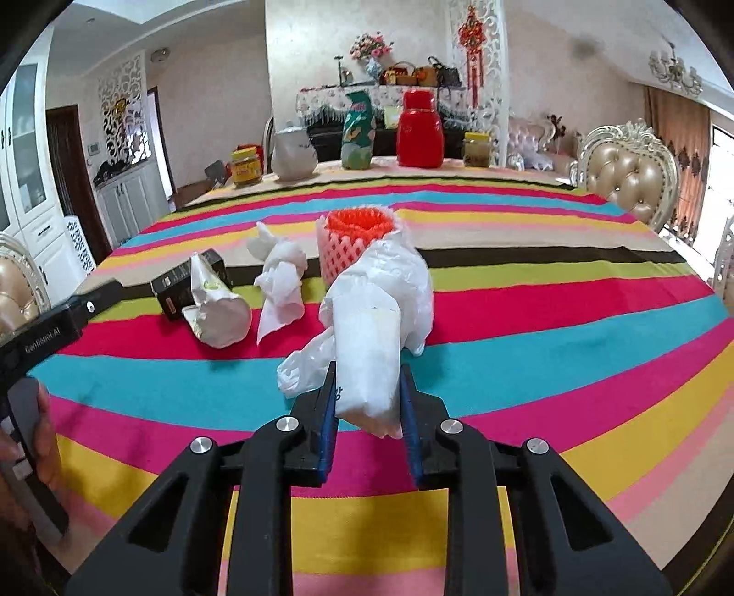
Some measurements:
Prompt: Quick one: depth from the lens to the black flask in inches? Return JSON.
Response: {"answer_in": null}

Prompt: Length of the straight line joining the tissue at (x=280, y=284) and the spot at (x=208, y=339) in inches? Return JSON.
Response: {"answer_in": 3.0}

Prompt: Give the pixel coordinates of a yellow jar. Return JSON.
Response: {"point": [246, 168]}

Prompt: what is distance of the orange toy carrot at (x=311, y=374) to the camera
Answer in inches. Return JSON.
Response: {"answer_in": null}

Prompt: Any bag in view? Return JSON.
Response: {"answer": true}

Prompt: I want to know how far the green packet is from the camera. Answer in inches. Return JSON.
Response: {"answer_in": 26.9}

